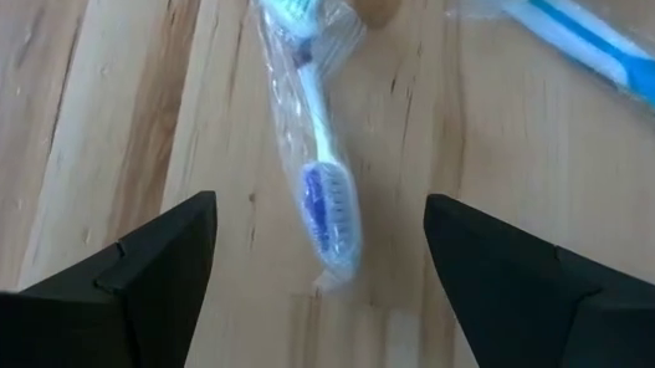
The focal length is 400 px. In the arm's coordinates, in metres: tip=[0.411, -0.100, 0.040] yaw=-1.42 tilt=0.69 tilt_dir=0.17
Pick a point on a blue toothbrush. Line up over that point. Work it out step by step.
Blue toothbrush: at (561, 21)
Where the gripper would land: (320, 217)
Offset right in the image: about 0.079 m
Offset up in the image: about 0.061 m
Image right, in the arm's axes = (cos(yaw), sin(yaw)) = (cos(-1.42), sin(-1.42)) = (0.150, -0.989)
Image up, in the arm's axes = (-sin(yaw), cos(yaw)) = (0.989, 0.150)
Move = offset right * image right + offset up * image up = 0.079 * (0.150, -0.989) + 0.061 * (0.989, 0.150) = (0.072, -0.069) m
Target = tip + move = (0.411, -0.100) + (0.072, -0.069) = (0.483, -0.169) m
Distance to move = sqrt(0.072^2 + (-0.069)^2) = 0.100 m
Lined up already (within 0.02 m)? 0.100 >= 0.02, so no
